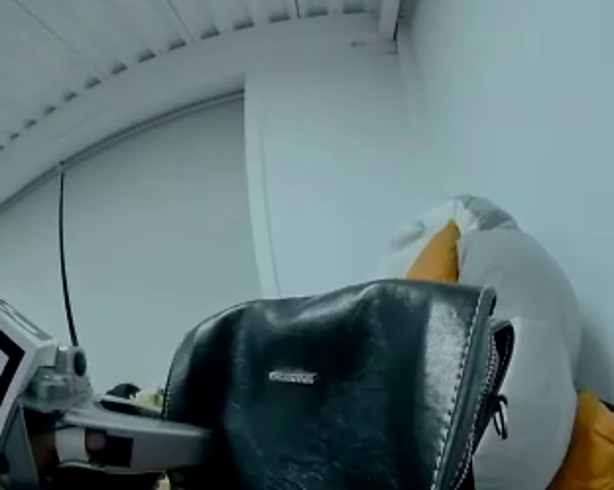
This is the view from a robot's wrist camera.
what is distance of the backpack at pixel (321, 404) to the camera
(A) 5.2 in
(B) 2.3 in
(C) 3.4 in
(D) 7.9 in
(A)
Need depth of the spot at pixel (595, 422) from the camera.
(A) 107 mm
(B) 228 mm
(B)
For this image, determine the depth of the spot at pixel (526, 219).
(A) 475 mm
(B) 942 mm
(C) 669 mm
(C)
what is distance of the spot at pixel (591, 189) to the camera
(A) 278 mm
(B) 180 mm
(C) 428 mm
(C)
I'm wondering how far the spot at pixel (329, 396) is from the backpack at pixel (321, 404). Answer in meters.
0.006 m
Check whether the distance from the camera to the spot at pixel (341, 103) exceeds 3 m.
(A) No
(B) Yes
(A)
